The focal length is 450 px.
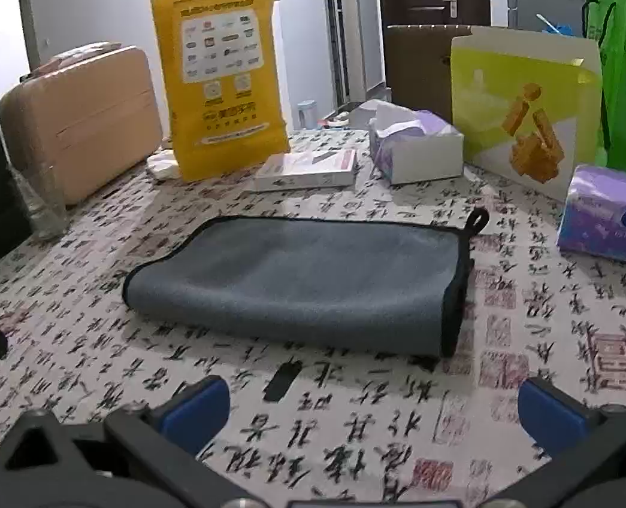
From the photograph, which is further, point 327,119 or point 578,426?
point 327,119

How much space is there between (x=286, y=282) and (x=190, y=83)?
1.256 feet

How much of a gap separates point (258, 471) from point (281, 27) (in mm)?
3030

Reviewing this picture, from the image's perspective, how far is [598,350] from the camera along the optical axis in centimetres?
27.3

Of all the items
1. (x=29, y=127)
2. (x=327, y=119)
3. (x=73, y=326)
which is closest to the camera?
(x=73, y=326)

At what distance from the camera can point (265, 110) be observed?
673 millimetres

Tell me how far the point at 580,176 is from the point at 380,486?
34.4 cm

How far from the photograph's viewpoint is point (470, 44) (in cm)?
52.3

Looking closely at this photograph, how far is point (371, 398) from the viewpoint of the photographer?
28.3 centimetres

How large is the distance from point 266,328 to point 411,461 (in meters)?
0.154

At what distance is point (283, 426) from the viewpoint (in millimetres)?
274

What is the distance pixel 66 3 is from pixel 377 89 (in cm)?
331.1

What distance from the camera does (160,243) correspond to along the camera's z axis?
0.529 m

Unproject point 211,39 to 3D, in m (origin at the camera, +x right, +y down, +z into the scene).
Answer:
(-0.152, -0.302, 0.571)

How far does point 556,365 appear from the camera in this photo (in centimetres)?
27.3

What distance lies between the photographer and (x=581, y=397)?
0.803 feet

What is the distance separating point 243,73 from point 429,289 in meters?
0.456

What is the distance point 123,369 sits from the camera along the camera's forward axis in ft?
1.121

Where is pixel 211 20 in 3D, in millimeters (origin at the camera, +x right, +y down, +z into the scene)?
(-152, -327, 557)

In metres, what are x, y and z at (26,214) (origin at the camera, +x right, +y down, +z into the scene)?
(-0.464, -0.068, 0.607)

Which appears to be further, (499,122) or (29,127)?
(29,127)

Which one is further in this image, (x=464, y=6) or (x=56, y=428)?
(x=464, y=6)

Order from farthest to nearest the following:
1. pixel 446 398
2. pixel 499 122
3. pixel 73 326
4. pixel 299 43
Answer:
pixel 299 43 → pixel 499 122 → pixel 73 326 → pixel 446 398
